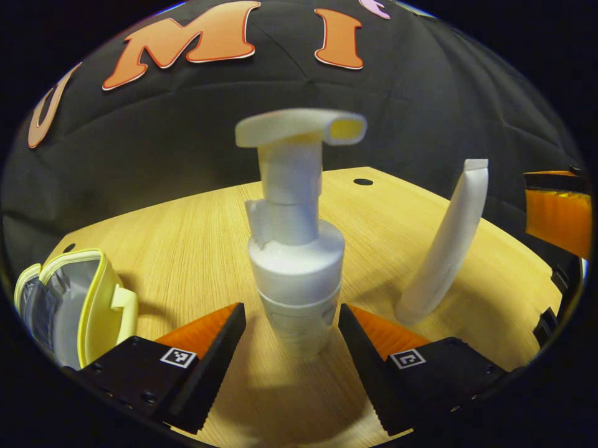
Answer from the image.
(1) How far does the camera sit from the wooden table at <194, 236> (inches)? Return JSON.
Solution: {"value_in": 12.8}
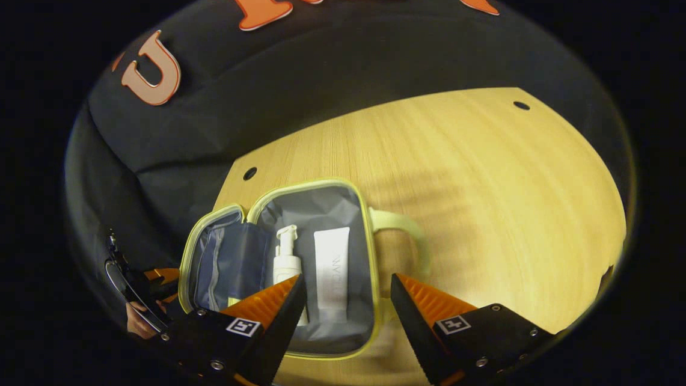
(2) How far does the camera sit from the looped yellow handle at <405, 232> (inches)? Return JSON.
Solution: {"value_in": 10.4}
